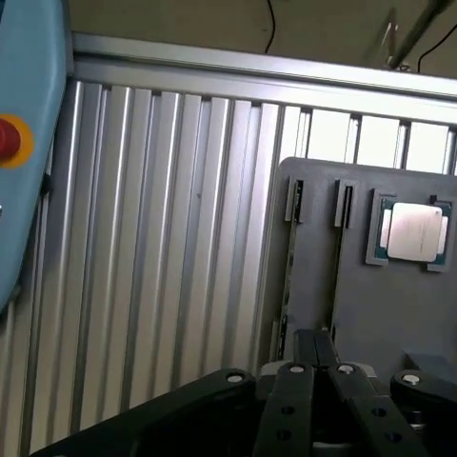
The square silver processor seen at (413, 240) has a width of 1.5 in.
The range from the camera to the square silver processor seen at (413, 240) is 11.0 in.
